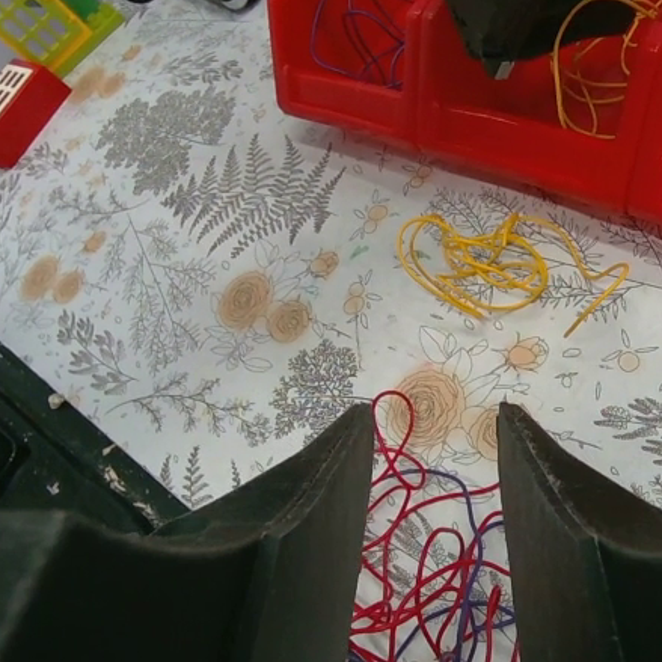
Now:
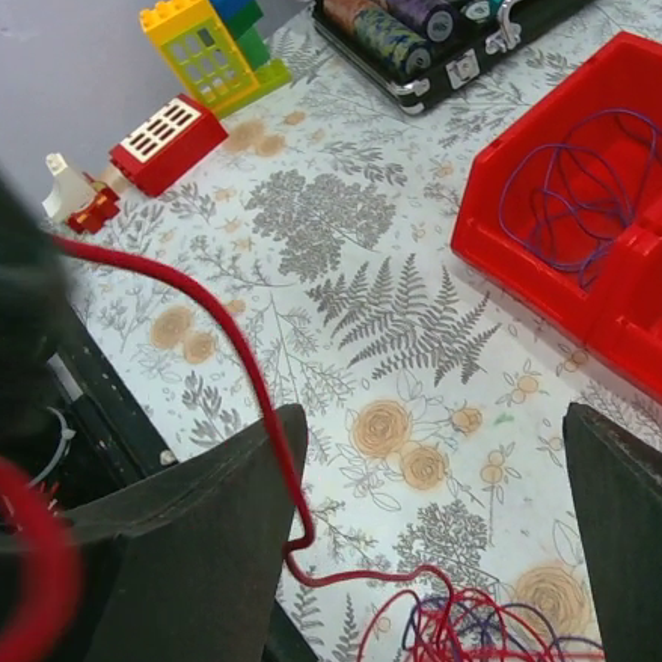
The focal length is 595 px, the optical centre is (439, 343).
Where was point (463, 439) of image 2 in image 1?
[323, 283]
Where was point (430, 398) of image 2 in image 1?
[287, 257]
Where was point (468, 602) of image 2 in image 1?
hidden
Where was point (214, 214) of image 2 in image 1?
[68, 164]
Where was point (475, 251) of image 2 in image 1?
[299, 99]
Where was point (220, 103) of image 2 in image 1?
[56, 59]
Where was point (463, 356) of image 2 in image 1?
[314, 208]
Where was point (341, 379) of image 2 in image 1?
[202, 268]
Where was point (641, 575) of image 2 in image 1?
on the gripper
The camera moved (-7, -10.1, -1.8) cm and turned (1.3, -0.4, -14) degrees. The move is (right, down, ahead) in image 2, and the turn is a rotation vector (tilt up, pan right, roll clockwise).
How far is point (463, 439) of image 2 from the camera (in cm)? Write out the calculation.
Match in image 1: (323, 283)
Lens distortion: small
Corrected for the turn = (323, 283) rotated by (-1.3, 0.4, 14) degrees = (344, 271)
Parallax in y = 271 - 439 = -168 px
Pixels from centre = 271 - 343 = -72 px
Depth = (focal length * move down - pixels from centre * move ahead) / parallax = (595 * (-10.1) - (-72) * (-1.8)) / (-168) = (-6009.5 - 129.6) / (-168) = -6139.1 / (-168) = 36.5 cm
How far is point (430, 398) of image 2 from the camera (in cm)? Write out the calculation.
Match in image 1: (287, 257)
Lens distortion: small
Corrected for the turn = (287, 257) rotated by (-1.3, 0.4, 14) degrees = (315, 237)
Parallax in y = 237 - 398 = -161 px
Pixels from centre = 237 - 343 = -106 px
Depth = (focal length * move down - pixels from centre * move ahead) / parallax = (595 * (-10.1) - (-106) * (-1.8)) / (-161) = (-6009.5 - 190.8) / (-161) = -6200.3 / (-161) = 38.5 cm
